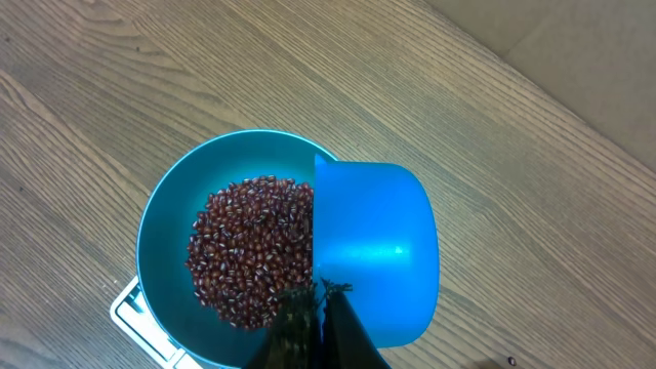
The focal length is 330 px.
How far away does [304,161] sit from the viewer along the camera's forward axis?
0.899 ft

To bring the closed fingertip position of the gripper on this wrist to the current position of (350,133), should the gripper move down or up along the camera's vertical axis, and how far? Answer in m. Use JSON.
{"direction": "up", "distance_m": 0.088}

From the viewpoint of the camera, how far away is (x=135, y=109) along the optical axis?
1.145 feet

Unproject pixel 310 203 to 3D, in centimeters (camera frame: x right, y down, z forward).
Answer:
(-1.3, 1.8, 29.1)

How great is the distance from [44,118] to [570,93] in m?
0.57

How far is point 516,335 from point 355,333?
1.149 feet

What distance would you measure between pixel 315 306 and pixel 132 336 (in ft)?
0.97

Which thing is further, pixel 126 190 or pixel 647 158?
pixel 647 158

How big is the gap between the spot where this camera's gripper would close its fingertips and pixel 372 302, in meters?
0.02

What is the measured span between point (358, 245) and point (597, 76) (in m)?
0.39

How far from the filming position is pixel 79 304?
0.31 meters

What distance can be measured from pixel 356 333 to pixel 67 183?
1.231 feet

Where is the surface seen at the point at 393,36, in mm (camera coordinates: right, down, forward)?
(80, -172, 388)

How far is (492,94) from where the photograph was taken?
1.258ft

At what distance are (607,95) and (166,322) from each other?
467 mm

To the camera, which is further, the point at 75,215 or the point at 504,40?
the point at 504,40

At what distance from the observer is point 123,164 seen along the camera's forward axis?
337 millimetres

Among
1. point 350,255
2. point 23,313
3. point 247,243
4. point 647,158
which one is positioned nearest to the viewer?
point 350,255

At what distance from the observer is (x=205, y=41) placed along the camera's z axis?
369 mm

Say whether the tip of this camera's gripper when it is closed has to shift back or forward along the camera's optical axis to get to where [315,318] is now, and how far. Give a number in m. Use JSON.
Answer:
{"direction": "back", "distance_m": 0.022}

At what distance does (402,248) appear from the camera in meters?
0.10

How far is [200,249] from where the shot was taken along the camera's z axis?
0.28m

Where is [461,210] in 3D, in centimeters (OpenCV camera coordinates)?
(14.6, 3.0, 35.4)

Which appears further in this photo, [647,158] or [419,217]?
[647,158]

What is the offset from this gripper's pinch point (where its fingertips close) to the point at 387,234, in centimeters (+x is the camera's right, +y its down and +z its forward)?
(2.0, -1.9, 0.9)

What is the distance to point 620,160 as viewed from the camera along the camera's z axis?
380 mm

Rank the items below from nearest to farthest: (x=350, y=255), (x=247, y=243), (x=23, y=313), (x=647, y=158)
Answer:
(x=350, y=255) < (x=247, y=243) < (x=23, y=313) < (x=647, y=158)
